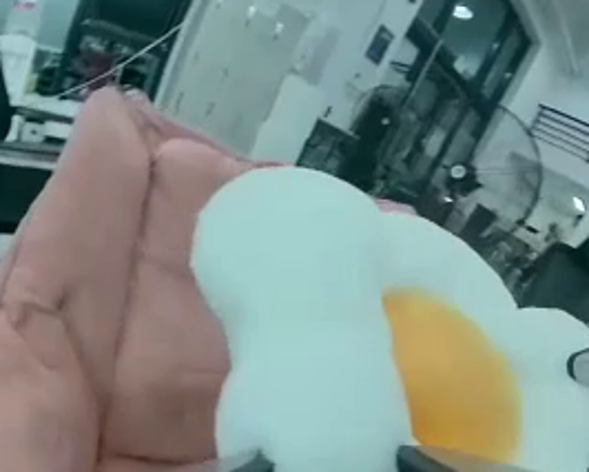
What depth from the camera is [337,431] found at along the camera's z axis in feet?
0.322

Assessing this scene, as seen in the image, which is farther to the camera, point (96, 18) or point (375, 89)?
point (375, 89)

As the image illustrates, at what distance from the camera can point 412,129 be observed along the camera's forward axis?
14.396 ft

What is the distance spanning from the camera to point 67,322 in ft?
1.195

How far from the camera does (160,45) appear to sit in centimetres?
298.8

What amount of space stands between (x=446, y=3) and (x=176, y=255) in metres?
5.548

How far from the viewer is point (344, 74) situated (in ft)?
12.328

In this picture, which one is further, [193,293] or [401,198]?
[401,198]

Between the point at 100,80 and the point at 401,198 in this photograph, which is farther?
the point at 401,198

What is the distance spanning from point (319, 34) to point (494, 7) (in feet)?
11.879

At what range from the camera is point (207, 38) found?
8.637ft

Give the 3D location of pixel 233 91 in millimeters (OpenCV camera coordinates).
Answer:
(-556, -1294, 2944)

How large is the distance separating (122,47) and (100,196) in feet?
10.779

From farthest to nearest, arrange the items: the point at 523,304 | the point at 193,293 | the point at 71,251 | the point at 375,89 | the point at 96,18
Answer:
the point at 375,89 → the point at 96,18 → the point at 523,304 → the point at 193,293 → the point at 71,251

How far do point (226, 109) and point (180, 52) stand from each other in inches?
25.66

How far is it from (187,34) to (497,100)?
5.653 m

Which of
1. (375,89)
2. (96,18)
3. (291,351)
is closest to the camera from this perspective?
(291,351)

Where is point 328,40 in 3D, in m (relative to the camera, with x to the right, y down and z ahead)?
(0.329, -2.149, 3.457)

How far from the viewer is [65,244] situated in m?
0.377

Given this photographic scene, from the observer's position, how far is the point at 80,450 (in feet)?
0.993

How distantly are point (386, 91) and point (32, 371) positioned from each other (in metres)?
4.650

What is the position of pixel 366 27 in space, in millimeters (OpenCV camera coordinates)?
(770, -2448, 3578)

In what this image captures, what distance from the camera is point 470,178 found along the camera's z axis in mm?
1491
